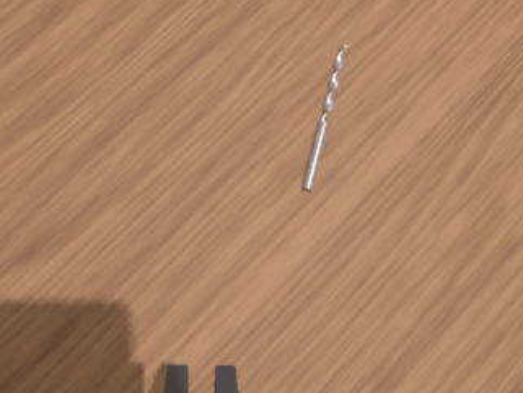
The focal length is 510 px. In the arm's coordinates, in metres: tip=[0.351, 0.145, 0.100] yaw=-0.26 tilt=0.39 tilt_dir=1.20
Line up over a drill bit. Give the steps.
Drill bit: pixel (323, 123)
Going straight down, the gripper lands at: (192, 349)
Gap right in the picture ≈ 0.049 m
Gap up in the picture ≈ 0.084 m
Picture right, in the arm's axes = (cos(yaw), sin(yaw)) = (cos(-0.26), sin(-0.26)) = (0.966, -0.257)
Picture up, in the arm's axes = (-sin(yaw), cos(yaw)) = (0.257, 0.966)
Move = gap right × picture right + gap up × picture up = 0.049 × (0.966, -0.257) + 0.084 × (0.257, 0.966) = (0.069, 0.069) m
Goal = tip + move = (0.351, 0.145) + (0.069, 0.069) = (0.420, 0.214) m
Distance to move = √(0.069² + 0.069²) = 0.098 m
Lined up to begin with (within 0.02 m)? 0.098 ≥ 0.02, so no
